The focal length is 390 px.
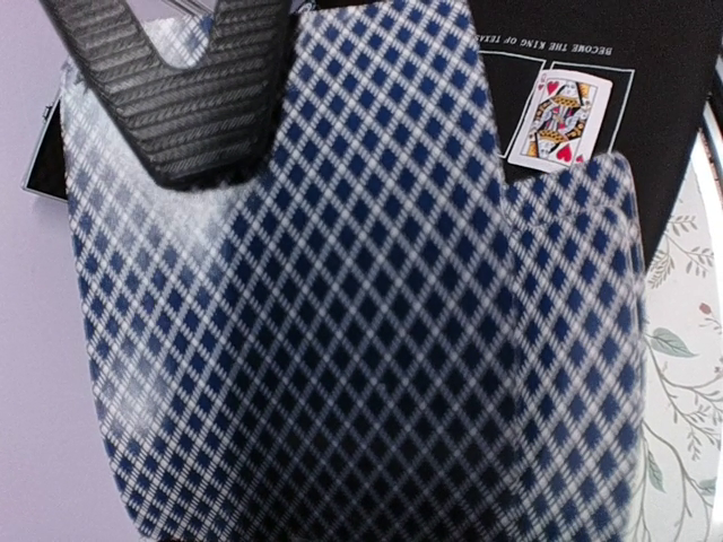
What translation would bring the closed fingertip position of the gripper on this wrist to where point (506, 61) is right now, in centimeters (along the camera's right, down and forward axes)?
(12.4, -22.4, 18.3)

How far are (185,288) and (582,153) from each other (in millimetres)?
259

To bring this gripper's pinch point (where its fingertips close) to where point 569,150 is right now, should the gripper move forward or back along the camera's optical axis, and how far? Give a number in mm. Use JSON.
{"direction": "forward", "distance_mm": 136}

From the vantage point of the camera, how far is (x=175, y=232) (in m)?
0.05

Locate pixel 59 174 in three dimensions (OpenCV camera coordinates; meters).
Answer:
(-0.389, -0.119, 0.387)

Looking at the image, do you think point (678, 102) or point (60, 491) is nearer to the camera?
point (678, 102)

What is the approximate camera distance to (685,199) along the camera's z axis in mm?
186

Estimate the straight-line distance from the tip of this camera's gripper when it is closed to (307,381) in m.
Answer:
0.06

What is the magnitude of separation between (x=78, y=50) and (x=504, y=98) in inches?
11.88

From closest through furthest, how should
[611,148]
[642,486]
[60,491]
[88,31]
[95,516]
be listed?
[88,31] < [642,486] < [611,148] < [60,491] < [95,516]

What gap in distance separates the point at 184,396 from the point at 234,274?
0.070 ft

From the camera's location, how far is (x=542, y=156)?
0.24 metres

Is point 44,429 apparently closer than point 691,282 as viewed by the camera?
No

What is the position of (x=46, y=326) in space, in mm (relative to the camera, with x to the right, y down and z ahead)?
(-448, 88, 424)

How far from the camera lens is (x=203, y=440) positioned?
0.176 feet

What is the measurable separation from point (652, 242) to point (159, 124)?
0.24 meters

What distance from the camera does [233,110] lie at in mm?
45

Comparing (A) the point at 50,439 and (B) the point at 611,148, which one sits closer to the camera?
(B) the point at 611,148

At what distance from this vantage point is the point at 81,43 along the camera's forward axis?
3.5cm

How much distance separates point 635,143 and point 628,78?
54mm

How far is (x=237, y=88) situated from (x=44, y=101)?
25.80 inches

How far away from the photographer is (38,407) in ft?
1.29

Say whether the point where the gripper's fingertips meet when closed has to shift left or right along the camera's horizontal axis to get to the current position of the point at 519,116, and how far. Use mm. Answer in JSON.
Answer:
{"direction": "right", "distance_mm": 123}

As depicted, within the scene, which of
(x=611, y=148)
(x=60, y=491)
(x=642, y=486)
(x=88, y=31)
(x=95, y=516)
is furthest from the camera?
(x=95, y=516)

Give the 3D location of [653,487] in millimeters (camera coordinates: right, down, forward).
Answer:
(181, 136, 161)

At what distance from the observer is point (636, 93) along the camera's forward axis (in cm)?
19.8

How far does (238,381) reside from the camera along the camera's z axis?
54mm
